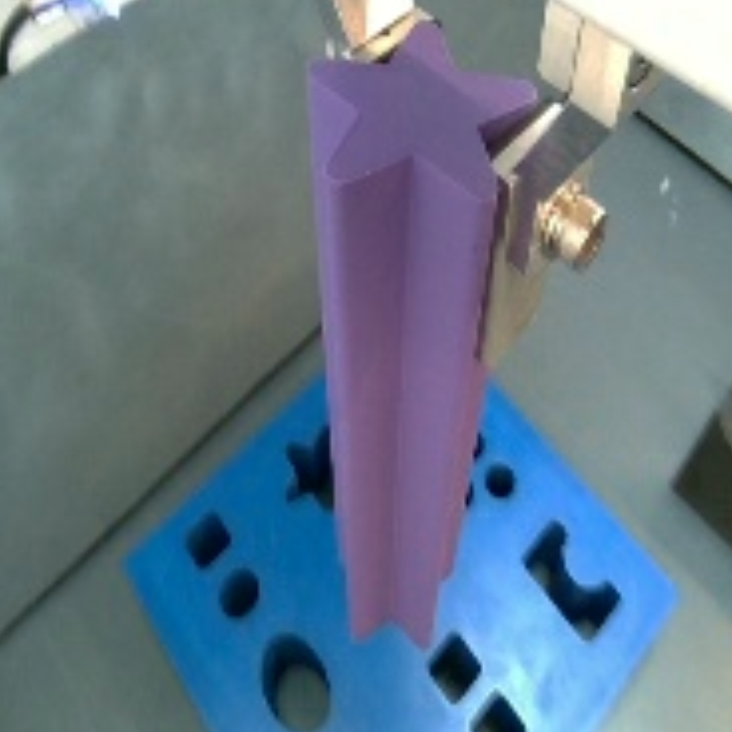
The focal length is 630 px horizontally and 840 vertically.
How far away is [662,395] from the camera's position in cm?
45.5

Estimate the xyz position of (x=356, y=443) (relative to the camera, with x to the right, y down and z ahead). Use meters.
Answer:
(-0.002, 0.015, 0.157)

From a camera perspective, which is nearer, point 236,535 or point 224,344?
point 236,535

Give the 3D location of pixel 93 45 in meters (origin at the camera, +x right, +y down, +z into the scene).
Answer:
(-0.169, -0.149, 0.400)

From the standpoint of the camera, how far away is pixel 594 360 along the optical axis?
47.2cm

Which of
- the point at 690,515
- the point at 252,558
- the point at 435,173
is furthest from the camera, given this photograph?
the point at 690,515

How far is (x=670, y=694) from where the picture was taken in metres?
0.362

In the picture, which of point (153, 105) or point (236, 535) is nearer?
point (236, 535)

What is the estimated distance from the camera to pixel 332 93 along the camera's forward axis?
12.5cm

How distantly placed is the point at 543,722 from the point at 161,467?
0.276 metres

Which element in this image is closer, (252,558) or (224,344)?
(252,558)

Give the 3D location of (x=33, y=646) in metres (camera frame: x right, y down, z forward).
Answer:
(-0.207, 0.132, 0.394)

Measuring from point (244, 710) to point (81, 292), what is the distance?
22.1cm

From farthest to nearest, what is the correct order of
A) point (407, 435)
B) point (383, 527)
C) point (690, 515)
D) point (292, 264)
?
point (292, 264)
point (690, 515)
point (383, 527)
point (407, 435)

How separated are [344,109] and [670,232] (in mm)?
487

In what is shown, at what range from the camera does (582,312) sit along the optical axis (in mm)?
492

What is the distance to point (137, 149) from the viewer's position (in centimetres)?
41.6

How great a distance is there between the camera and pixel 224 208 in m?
0.446

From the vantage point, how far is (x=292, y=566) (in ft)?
1.174

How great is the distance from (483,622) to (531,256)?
0.823ft

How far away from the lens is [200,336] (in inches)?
17.40

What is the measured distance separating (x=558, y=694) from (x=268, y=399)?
25.4 cm

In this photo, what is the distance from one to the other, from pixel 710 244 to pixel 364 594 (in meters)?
0.455
